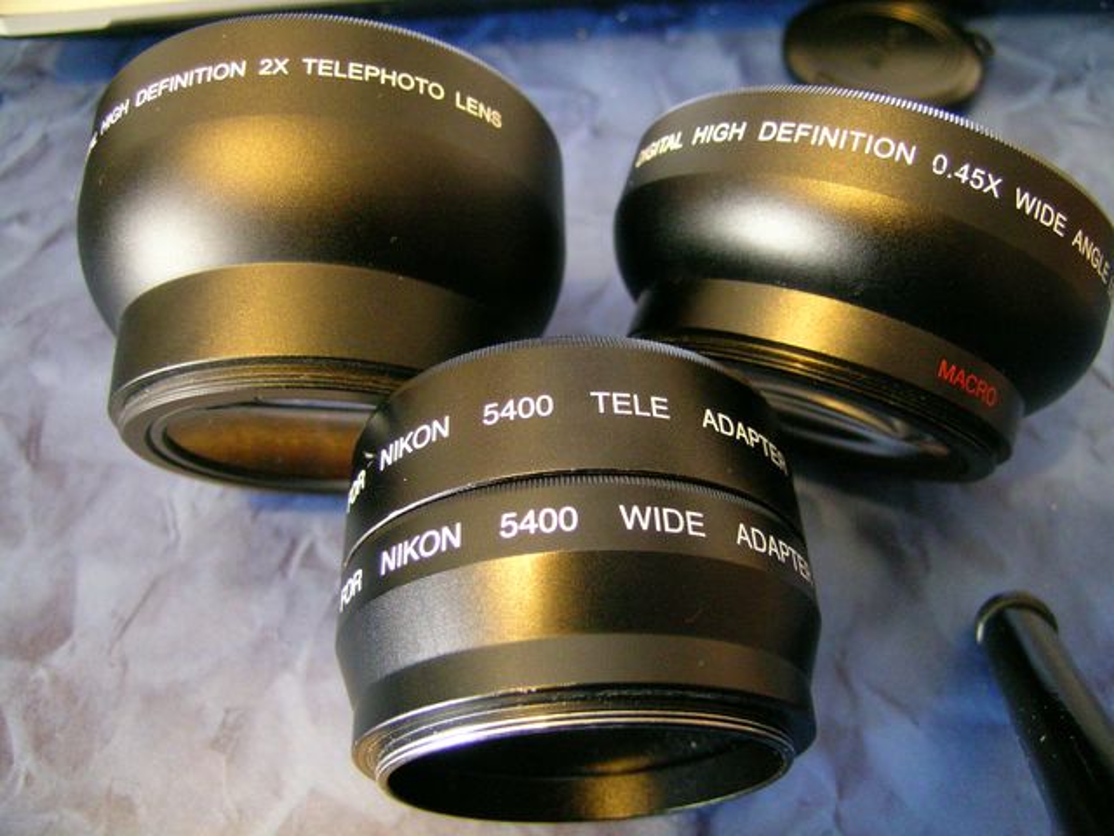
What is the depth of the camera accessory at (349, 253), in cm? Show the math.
Edge pixels: (78, 253), (564, 253)
Actual size ≈ 7.3 cm
Size in the image = 564 − 78 = 486 px
Focal length ≈ 900 px
Depth = focal length × actual size ÷ size in the image = 900 × 7.3 ÷ 486 = 13.5 cm
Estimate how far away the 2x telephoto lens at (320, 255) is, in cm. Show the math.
Edge pixels: (79, 252), (566, 252)
Actual size ≈ 7.3 cm
Size in the image = 566 − 79 = 487 px
Depth = focal length × actual size ÷ size in the image = 900 × 7.3 ÷ 487 = 13.5 cm
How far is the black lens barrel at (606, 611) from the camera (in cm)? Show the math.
Edge pixels: (338, 605), (819, 605)
Actual size ≈ 6.1 cm
Size in the image = 819 − 338 = 481 px
Depth = focal length × actual size ÷ size in the image = 900 × 6.1 ÷ 481 = 11.4 cm
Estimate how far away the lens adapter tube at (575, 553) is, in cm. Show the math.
Edge pixels: (338, 605), (819, 605)
Actual size ≈ 6.1 cm
Size in the image = 819 − 338 = 481 px
Depth = focal length × actual size ÷ size in the image = 900 × 6.1 ÷ 481 = 11.4 cm
